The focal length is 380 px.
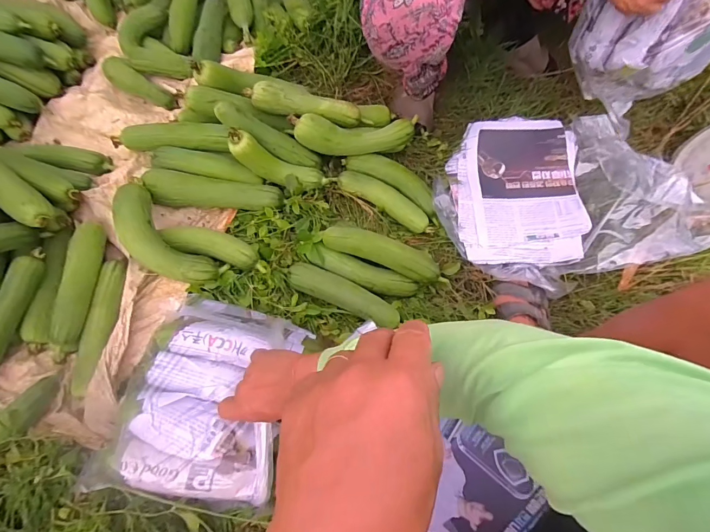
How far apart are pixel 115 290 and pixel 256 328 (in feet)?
1.027

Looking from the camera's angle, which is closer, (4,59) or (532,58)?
(4,59)

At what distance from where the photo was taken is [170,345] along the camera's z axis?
55.7cm

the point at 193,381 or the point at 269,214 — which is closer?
the point at 193,381

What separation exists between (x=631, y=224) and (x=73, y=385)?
105.2 centimetres

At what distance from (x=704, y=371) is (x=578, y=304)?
1.942 ft

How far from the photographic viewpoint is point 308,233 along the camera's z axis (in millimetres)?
706

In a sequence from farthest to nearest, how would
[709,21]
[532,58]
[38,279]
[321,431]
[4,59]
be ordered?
[532,58] → [4,59] → [38,279] → [709,21] → [321,431]

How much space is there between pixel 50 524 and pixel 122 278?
394mm

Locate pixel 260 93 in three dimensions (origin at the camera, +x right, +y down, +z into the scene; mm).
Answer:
(-187, -342, 755)

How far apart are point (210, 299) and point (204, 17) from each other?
0.664m

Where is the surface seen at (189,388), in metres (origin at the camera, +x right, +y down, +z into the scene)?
(-0.235, 0.174, 0.540)

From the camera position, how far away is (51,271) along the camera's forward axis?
2.325 feet

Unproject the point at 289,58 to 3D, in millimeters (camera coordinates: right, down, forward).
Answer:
(-149, -476, 871)

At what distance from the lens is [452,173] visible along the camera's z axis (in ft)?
2.655

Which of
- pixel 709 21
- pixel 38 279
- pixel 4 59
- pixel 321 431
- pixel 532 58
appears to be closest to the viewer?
pixel 321 431

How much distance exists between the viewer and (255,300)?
0.725 meters

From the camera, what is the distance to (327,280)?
71.7cm

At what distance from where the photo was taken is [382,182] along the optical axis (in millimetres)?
797

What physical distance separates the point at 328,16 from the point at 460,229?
1.874 feet

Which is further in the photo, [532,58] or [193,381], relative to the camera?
[532,58]

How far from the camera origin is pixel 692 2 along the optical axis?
0.511 meters

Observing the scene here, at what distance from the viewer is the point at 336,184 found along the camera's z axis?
802mm
